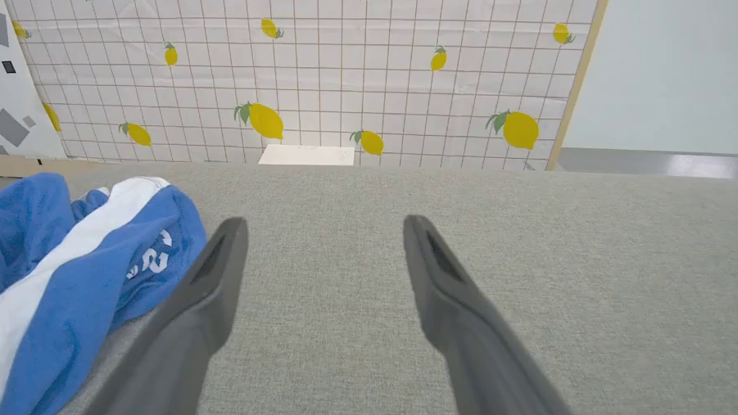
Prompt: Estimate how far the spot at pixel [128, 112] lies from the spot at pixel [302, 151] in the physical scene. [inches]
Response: 17.6 inches

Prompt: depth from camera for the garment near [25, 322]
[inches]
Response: 7.5 inches

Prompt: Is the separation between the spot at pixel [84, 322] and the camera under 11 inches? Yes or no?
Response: Yes

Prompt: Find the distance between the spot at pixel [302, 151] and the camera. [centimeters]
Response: 95.5 centimeters

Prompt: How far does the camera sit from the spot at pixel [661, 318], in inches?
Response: 11.6 inches

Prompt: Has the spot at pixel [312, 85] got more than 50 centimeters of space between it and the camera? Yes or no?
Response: Yes

